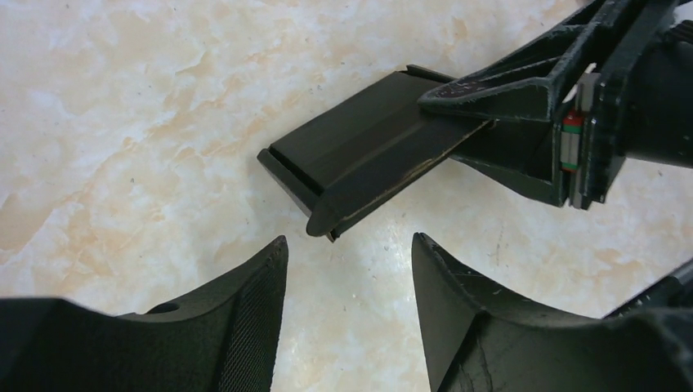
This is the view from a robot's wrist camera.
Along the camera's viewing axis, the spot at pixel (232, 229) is 23.8 centimeters out.
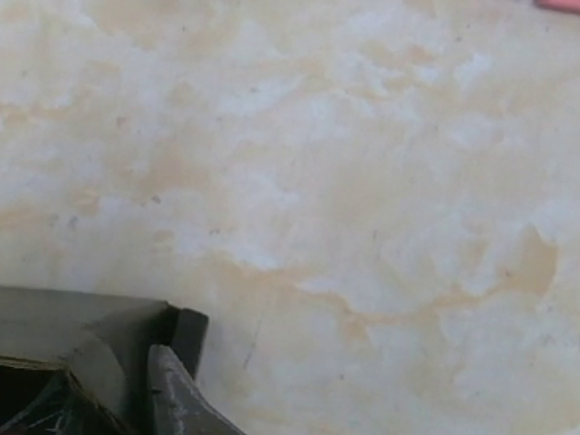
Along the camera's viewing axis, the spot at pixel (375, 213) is 22.0 centimeters out.
